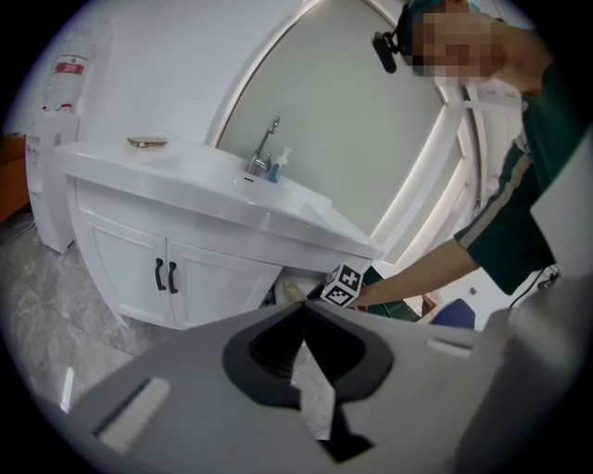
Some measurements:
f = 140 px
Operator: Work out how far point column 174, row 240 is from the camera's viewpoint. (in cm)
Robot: 23.8 centimeters.
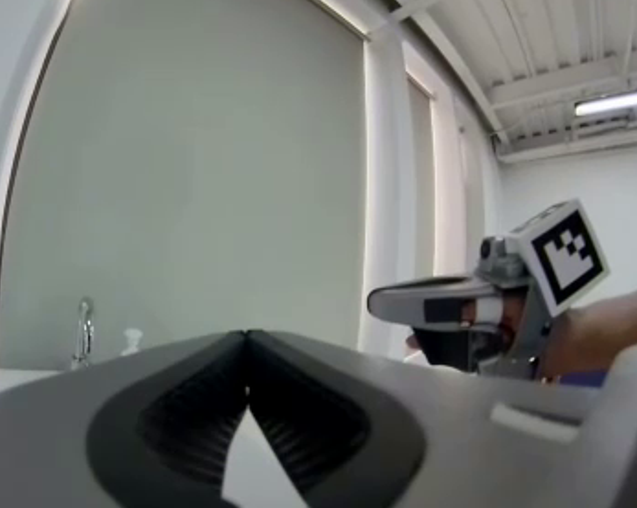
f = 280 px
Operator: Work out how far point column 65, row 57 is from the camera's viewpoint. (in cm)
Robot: 44.5 centimeters.
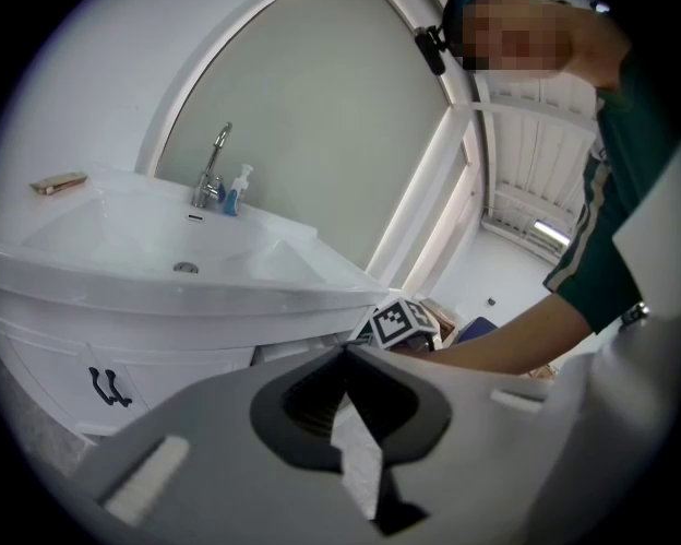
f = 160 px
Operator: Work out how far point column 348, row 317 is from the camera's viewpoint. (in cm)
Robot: 42.5 centimeters.
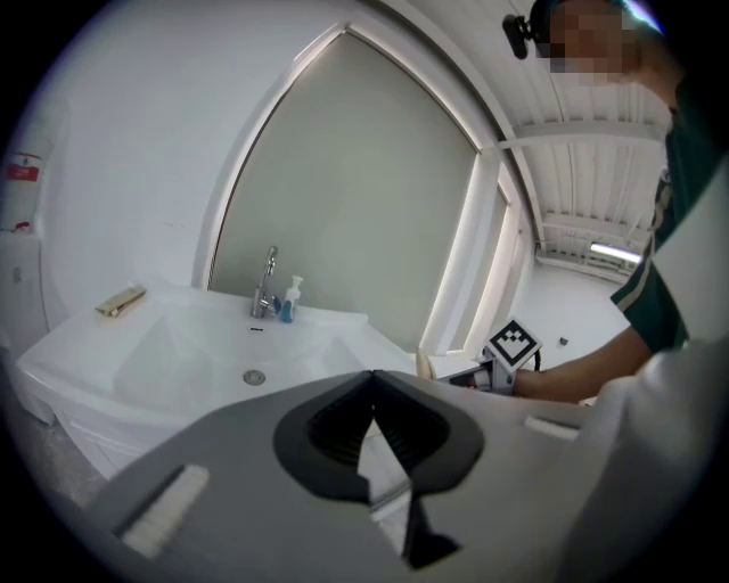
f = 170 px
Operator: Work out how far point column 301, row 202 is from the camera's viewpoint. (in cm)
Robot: 71.6 centimeters.
